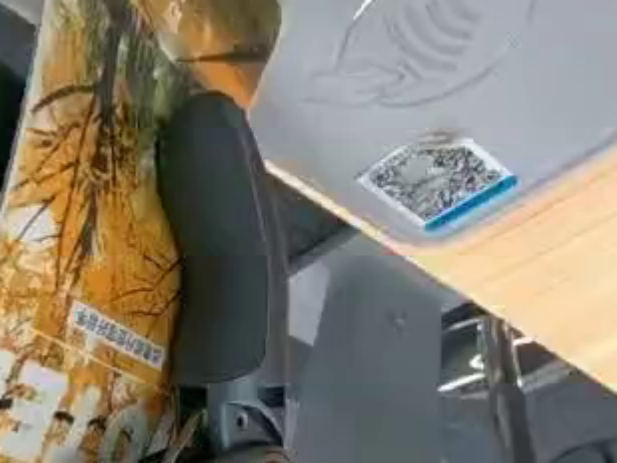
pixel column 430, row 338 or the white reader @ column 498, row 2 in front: The white reader @ column 498, row 2
